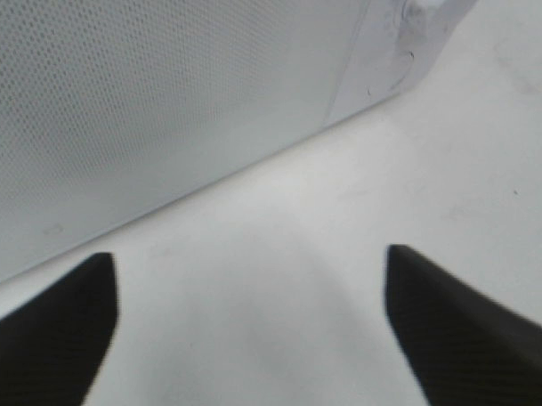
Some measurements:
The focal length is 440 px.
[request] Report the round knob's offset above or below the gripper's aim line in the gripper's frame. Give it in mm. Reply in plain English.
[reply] To bring the jaws onto the round knob vertically in the wrist view, the gripper should travel 73 mm up.
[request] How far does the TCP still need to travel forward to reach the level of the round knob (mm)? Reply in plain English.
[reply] Projected onto the approach axis, the distance from the fingertips to the round knob comes to 156 mm.
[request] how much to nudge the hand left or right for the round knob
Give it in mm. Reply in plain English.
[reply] Taken left-right from the claw, the round knob is located 102 mm right.
